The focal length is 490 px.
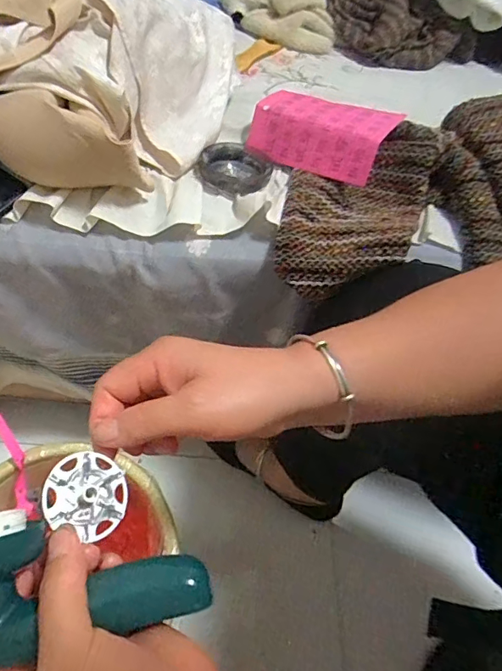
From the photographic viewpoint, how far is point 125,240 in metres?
0.443

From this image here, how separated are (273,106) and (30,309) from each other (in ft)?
1.115

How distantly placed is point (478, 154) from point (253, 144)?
22.9cm

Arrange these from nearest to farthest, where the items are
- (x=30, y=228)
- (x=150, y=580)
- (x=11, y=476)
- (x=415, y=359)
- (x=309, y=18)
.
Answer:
(x=150, y=580)
(x=415, y=359)
(x=30, y=228)
(x=11, y=476)
(x=309, y=18)

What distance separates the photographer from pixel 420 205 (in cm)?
48.8

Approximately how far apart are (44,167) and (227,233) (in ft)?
0.584

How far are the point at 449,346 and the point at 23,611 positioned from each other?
28.6 centimetres

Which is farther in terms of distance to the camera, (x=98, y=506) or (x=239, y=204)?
(x=239, y=204)

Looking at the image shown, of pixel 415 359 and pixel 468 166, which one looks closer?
pixel 415 359

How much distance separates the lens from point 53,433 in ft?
2.451

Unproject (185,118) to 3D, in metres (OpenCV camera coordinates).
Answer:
(-0.072, -0.234, 0.502)

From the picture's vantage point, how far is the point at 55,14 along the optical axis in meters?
0.398

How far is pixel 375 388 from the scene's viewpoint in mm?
305

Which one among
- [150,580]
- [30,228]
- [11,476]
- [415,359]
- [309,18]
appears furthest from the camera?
[309,18]

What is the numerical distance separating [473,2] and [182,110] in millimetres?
499

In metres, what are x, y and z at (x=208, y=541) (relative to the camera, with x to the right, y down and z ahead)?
(-0.073, 0.324, 0.799)

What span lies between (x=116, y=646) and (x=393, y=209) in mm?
425

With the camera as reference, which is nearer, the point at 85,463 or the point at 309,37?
the point at 85,463

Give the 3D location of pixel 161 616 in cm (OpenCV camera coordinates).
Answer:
(-4.5, 13.4, 24.2)

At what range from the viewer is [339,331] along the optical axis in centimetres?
32.4

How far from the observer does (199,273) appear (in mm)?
465

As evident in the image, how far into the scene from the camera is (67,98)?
40.0 centimetres

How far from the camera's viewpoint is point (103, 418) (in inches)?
10.82
